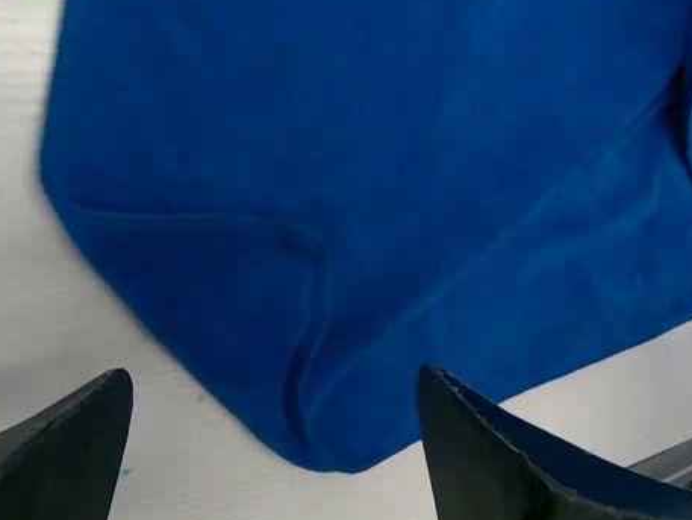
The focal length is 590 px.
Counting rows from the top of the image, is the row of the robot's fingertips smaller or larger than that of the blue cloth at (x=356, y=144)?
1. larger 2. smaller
1
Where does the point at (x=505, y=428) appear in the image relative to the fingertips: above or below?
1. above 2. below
2
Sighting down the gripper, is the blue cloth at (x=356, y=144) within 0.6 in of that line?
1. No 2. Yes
1
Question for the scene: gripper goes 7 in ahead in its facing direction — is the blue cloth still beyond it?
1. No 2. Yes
1
